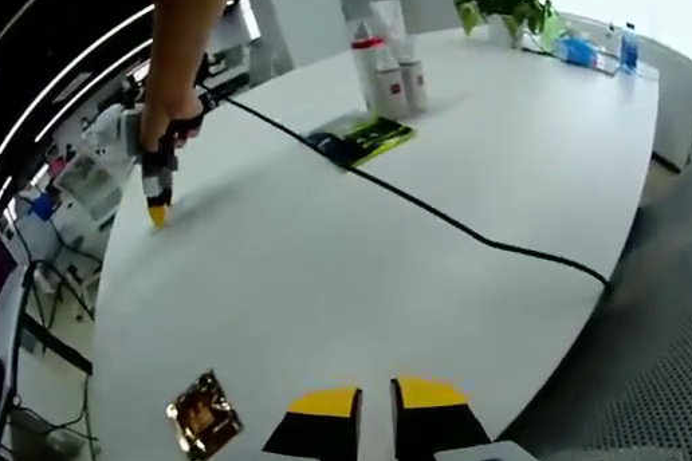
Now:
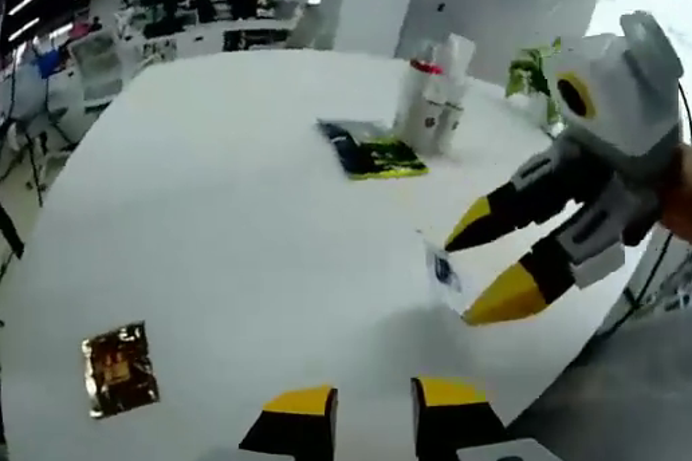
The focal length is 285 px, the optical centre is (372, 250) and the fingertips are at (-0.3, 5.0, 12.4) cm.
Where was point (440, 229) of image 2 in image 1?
[446, 178]
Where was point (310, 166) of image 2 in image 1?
[308, 177]
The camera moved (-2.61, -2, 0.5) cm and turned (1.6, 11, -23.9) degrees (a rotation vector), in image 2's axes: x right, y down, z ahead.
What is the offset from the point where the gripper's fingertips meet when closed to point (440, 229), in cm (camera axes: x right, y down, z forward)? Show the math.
In image 1: (446, 178)
Lens distortion: too large to triangulate
Depth by eye ≈ 29.2 cm
Right of the camera = (x - centre x) · depth / focal length = (440 - 372) · 29.2 / 285 = 7.0 cm
Down from the camera = (y - centre y) · depth / focal length = (229 - 250) · 29.2 / 285 = -2.2 cm
From the fingertips = (right, down, depth) - fingertips = (7.0, -2.2, 29.2) - (-0.3, 5.0, 12.4) = (7.3, -7.2, 16.8) cm
Would closing now pinch that exact spot? no
